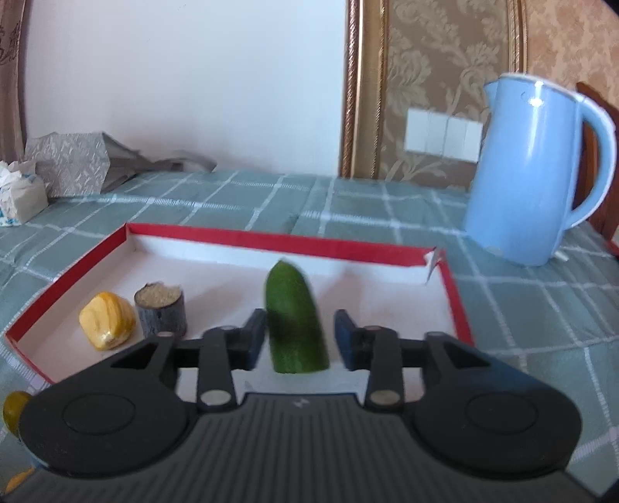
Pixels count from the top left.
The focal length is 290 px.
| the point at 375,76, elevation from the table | 0.20 m. |
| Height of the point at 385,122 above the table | 0.11 m. |
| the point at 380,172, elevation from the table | 0.00 m. |
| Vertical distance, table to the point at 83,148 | 0.10 m. |
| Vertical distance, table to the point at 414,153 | 0.05 m. |
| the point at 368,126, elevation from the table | 0.09 m. |
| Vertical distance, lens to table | 0.16 m. |
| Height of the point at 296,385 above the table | 0.00 m. |
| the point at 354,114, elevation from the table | 0.12 m. |
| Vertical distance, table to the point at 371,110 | 0.13 m. |
